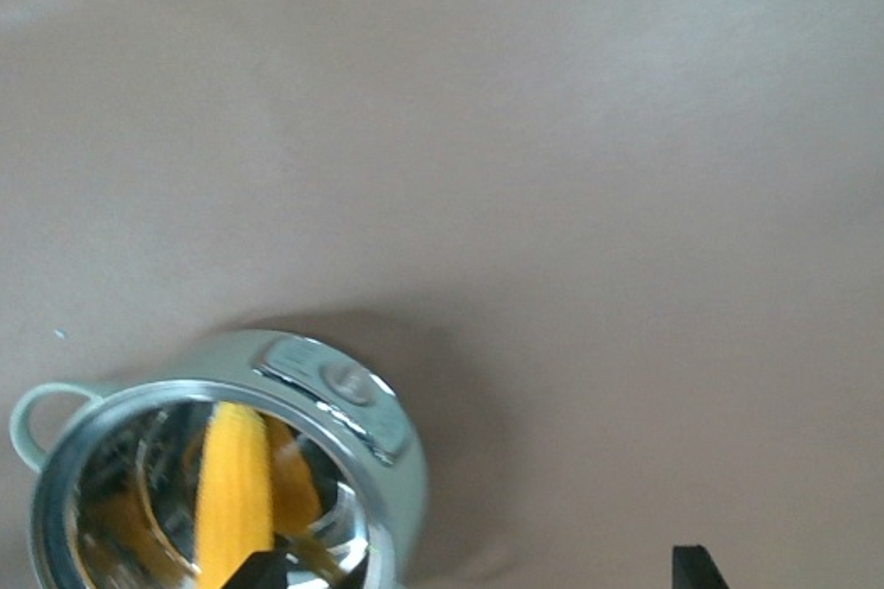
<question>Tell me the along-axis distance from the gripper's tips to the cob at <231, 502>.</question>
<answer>287 millimeters.</answer>
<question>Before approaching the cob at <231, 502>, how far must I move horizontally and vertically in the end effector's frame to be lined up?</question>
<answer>Left: 195 millimeters and down: 104 millimeters.</answer>
